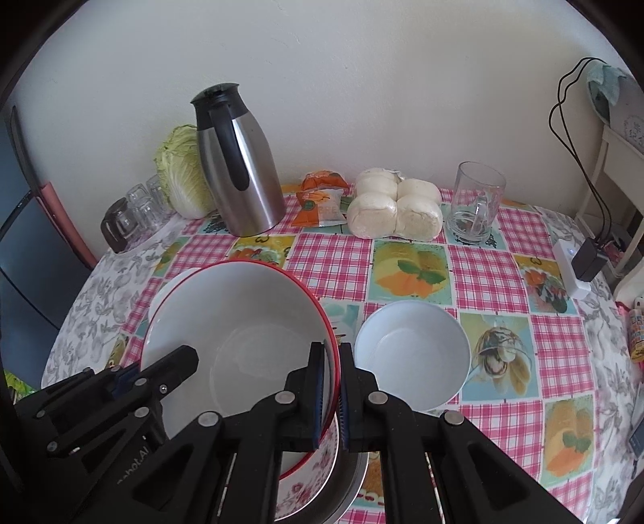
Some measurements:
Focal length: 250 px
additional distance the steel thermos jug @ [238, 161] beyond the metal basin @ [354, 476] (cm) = 14.0
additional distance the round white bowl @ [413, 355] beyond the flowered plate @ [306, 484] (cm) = 8.3
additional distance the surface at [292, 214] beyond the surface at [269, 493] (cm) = 42.5
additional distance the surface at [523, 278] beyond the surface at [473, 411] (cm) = 8.8
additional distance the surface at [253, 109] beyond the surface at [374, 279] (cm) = 9.0
